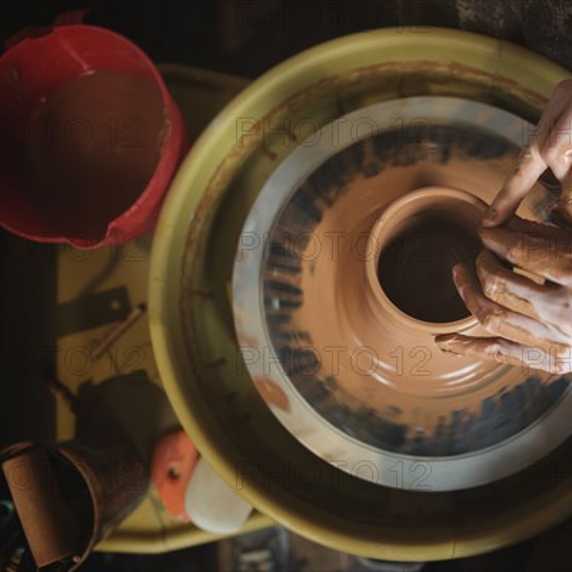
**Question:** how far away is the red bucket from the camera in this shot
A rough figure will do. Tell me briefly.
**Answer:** From the viewpoint of this photo, the red bucket is 75cm away.

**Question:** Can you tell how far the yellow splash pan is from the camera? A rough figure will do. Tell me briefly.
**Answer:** Looking through the camera, the yellow splash pan is about 72cm away.

